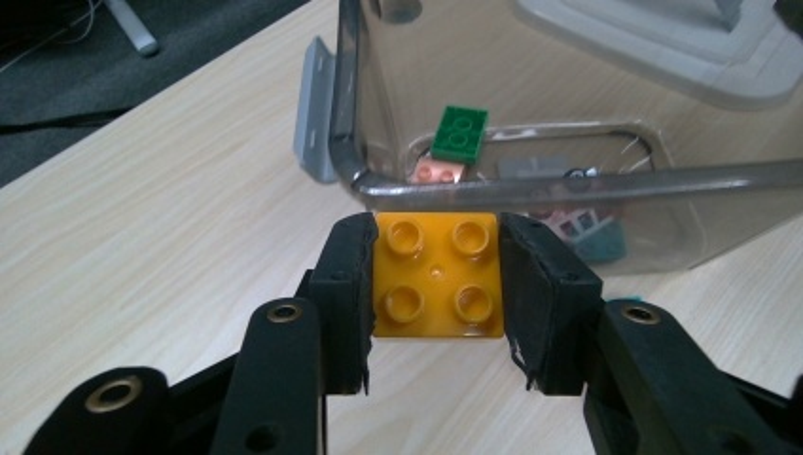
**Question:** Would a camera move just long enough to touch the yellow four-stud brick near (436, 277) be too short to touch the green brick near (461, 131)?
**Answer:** Yes.

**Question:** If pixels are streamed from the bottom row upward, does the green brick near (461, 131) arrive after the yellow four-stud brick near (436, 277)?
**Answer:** Yes.

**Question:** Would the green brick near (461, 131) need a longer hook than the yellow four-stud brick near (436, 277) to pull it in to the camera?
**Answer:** Yes.

